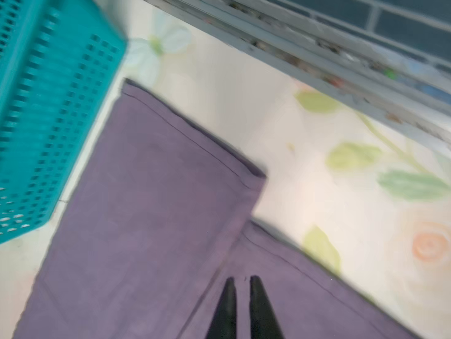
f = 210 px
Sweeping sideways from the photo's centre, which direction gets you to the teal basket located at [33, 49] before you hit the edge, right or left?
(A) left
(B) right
(A)
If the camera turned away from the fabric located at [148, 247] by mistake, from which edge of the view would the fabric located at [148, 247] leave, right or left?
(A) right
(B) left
(B)
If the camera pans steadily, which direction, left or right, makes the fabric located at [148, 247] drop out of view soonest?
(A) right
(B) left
(A)
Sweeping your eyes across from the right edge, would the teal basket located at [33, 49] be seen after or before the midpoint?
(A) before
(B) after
(B)
